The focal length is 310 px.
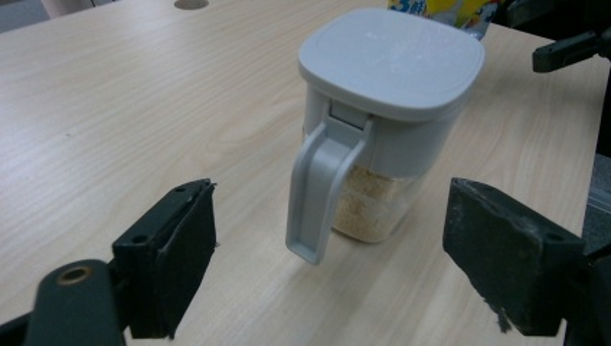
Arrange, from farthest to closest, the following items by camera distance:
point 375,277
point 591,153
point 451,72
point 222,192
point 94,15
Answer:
point 94,15 → point 591,153 → point 222,192 → point 375,277 → point 451,72

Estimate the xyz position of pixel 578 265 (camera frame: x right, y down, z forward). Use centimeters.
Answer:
(5.5, 1.9, 6.3)

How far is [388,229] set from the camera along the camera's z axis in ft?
0.64

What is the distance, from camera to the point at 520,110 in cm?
32.4

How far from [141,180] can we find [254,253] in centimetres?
10.4

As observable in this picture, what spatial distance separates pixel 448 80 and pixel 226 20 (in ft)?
1.25

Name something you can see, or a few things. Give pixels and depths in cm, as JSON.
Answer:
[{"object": "grey square lid", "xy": [392, 58], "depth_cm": 13.8}, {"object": "jar", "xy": [382, 123], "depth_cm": 13.0}]

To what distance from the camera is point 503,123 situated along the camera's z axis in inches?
12.04

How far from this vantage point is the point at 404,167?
5.84 inches

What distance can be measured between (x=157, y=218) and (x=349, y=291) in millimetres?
139

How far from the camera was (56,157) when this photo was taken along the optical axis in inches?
9.39

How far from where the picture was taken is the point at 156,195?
0.22 meters

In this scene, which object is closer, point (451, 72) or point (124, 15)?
point (451, 72)

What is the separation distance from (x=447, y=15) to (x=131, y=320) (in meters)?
0.31

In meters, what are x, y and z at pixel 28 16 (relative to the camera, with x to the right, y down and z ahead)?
(-1.371, -0.774, 1.538)

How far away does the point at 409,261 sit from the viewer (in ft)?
0.65

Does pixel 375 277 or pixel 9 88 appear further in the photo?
pixel 9 88

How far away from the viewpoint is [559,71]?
389 millimetres
